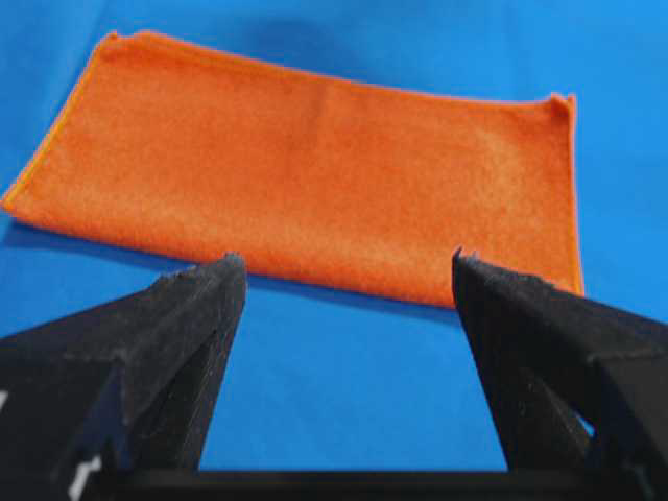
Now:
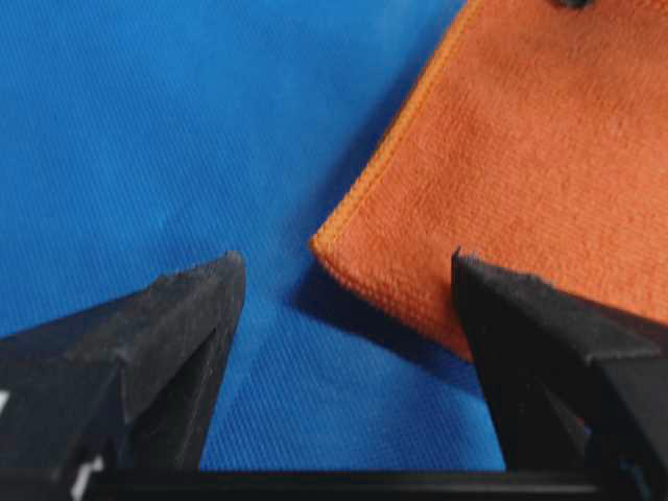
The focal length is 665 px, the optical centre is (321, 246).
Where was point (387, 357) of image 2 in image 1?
[51, 249]
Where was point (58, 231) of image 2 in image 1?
out of view
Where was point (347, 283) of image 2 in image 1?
[19, 217]
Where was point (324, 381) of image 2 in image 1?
[19, 266]
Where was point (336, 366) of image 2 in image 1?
[25, 259]
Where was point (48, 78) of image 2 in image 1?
out of view
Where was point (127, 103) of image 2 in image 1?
out of view
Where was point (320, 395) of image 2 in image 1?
[18, 272]
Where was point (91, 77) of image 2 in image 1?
out of view
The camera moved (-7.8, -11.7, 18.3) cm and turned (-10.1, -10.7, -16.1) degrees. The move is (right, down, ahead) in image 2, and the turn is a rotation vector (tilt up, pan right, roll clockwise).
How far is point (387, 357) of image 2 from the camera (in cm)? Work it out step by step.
In image 1: (51, 249)
Lens distortion: small
Without the rotation = (51, 249) rotated by (10.1, 10.7, 16.1) degrees = (207, 79)
Parallax in y = 79 - 357 = -278 px
Pixels from centre = 79 - 246 = -167 px
Depth = (focal length × move down - pixels from centre × move ahead) / parallax = (665 × (-11.7) - (-167) × 18.3) / (-278) = (-7780.5 - (-3056.1)) / (-278) = -4724.4 / (-278) = 17.0 cm
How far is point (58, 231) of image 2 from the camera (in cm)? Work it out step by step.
In image 1: out of view, so can't triangulate
Depth ≈ 17.5 cm
